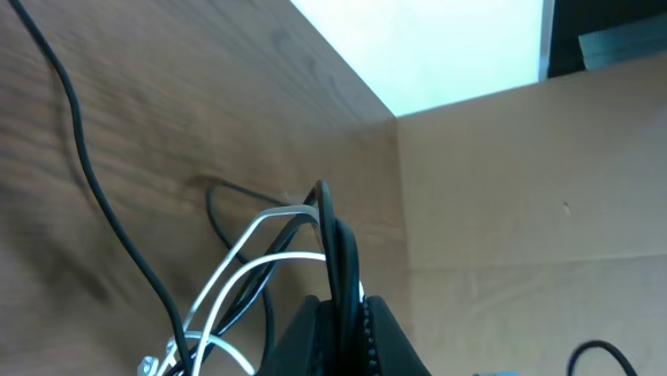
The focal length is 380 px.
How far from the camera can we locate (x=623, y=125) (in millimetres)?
754

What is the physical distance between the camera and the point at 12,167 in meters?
0.22

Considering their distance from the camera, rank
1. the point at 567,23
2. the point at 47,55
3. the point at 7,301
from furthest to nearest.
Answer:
the point at 567,23 → the point at 47,55 → the point at 7,301

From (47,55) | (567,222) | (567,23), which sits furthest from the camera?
(567,222)

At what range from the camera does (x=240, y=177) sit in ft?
1.33

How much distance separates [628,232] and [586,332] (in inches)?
8.62

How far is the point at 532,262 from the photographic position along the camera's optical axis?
2.631 ft

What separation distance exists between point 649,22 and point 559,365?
73.9 cm

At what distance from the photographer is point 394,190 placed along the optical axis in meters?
0.91

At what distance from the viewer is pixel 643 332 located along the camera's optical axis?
69.5cm

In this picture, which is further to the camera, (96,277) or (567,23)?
(567,23)

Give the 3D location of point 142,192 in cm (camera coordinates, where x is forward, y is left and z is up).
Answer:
(29.7, 15.0, -0.3)

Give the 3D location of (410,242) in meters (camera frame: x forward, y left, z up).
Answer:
(0.936, -0.194, -0.137)

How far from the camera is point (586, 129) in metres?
0.79

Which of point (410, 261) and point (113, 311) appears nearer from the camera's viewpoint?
point (113, 311)

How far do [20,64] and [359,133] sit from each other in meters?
0.58

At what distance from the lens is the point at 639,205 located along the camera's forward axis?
0.72 metres

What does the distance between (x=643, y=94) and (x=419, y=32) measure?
501mm

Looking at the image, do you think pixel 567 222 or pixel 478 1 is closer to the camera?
pixel 478 1

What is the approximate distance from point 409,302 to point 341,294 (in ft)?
2.83

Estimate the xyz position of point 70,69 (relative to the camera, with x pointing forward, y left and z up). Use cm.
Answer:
(26.0, 18.1, 8.1)

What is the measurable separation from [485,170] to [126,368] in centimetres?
81.2

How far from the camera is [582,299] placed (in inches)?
29.50
